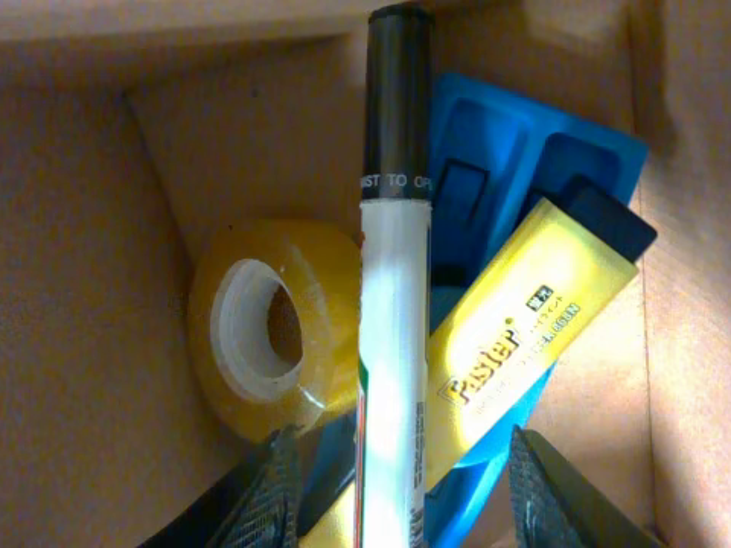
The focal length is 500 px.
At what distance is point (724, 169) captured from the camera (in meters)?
0.09

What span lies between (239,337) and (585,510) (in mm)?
95

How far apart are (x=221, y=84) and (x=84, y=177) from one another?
4.1 centimetres

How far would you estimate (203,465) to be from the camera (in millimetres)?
137

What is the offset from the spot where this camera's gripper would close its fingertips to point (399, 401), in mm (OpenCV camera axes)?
(-2, -12, -9)

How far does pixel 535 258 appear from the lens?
90 mm

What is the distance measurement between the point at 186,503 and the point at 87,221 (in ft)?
0.23

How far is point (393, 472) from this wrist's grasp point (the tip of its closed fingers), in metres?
0.009

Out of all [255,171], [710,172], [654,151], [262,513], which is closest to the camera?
[262,513]

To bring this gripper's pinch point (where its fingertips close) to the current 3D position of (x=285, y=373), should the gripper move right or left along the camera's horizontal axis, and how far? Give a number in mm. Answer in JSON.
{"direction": "left", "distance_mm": 29}

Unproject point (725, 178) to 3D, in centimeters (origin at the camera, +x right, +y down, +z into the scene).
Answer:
(7.1, -1.9, 9.1)

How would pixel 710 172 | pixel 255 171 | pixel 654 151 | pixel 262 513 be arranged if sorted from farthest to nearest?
1. pixel 255 171
2. pixel 654 151
3. pixel 710 172
4. pixel 262 513

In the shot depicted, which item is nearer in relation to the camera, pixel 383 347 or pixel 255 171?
pixel 383 347

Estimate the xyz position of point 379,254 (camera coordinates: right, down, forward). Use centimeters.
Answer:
(0.3, -0.3, 8.5)

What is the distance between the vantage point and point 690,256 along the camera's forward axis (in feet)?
0.36

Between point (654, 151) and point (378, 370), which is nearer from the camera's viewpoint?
point (378, 370)

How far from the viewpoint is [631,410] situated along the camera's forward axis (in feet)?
0.51

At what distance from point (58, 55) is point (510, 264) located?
0.09 meters

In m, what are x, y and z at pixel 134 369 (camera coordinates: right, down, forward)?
(-0.053, 0.022, 0.118)

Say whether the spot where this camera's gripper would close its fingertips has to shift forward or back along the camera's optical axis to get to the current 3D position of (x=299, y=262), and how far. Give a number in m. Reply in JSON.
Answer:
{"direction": "forward", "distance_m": 0.021}

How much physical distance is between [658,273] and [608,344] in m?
0.03

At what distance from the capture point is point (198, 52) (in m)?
0.11

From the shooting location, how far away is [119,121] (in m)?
0.13

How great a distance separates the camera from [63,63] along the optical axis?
0.301 feet

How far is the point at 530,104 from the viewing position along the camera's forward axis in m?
0.10

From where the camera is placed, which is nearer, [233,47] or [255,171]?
[233,47]

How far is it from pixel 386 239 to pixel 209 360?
0.07 meters
